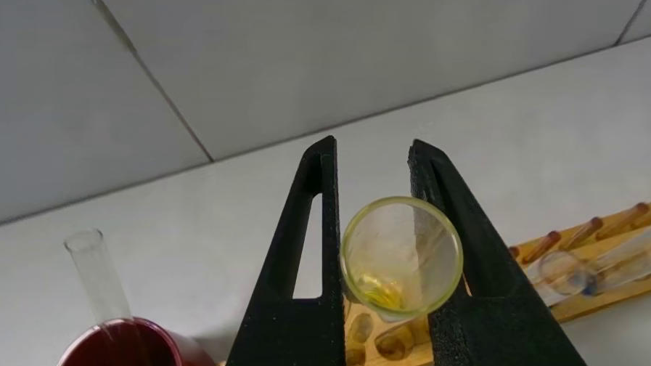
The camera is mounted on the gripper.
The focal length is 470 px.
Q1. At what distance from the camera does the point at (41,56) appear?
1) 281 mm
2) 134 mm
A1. 1

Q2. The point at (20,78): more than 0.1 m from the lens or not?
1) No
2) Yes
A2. 2

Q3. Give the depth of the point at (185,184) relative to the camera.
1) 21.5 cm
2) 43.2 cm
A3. 2

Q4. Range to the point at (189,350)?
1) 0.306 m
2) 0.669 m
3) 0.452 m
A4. 1

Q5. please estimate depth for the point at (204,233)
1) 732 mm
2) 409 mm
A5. 2

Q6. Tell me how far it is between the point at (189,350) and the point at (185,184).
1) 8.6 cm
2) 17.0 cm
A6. 2

